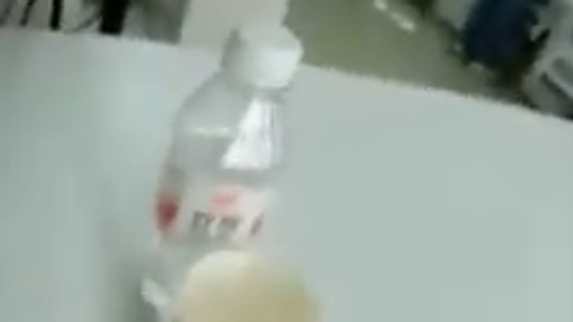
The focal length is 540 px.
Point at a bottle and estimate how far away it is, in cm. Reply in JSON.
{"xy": [218, 182], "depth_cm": 25.4}
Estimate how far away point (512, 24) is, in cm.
304.8
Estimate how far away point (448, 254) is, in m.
0.445
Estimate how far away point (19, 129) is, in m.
0.419
